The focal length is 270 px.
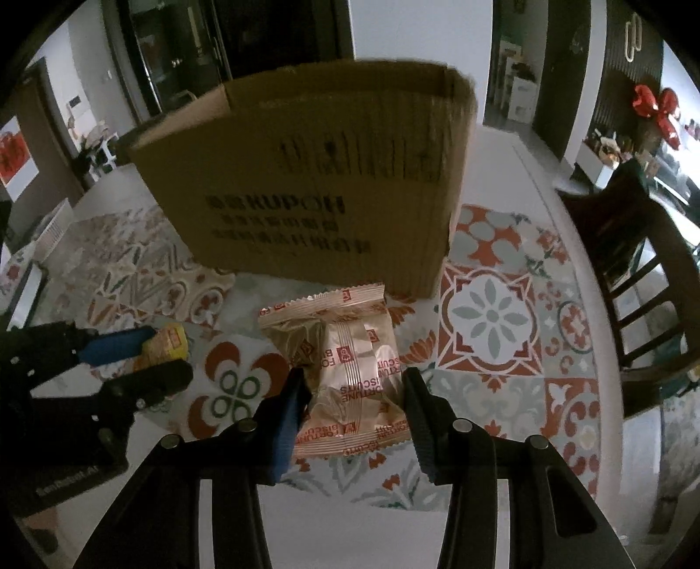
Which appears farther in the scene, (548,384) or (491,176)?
(491,176)

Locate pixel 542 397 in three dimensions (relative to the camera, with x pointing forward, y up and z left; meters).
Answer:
(0.155, -0.071, -0.139)

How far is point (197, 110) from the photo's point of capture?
0.18 metres

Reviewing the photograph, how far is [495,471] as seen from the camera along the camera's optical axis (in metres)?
0.05

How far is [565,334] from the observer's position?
0.583ft

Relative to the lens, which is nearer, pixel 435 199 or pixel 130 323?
pixel 435 199

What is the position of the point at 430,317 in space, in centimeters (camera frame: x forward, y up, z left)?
(20.1, -1.3, -5.8)

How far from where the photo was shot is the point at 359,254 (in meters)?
0.18

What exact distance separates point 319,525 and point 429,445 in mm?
121

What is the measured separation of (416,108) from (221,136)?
10.1 cm

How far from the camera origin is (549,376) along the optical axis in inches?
6.39

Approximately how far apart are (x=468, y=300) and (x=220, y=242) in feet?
0.69

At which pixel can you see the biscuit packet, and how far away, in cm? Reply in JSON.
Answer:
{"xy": [345, 359], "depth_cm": 10.2}

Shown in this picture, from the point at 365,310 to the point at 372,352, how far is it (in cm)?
2.8

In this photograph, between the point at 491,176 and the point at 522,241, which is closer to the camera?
the point at 522,241

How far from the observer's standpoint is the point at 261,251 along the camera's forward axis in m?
0.20

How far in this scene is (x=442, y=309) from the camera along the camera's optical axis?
203mm

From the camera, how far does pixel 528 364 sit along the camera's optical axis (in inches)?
6.70
